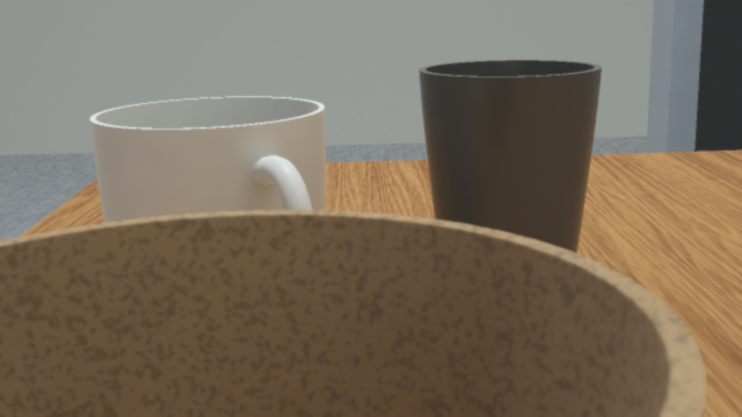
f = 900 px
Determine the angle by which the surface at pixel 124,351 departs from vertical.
Roughly 7°.

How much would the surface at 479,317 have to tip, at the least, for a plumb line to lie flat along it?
Roughly 7°.

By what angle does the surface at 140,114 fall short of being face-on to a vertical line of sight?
Roughly 90°.

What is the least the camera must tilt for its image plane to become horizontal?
Roughly 76°.

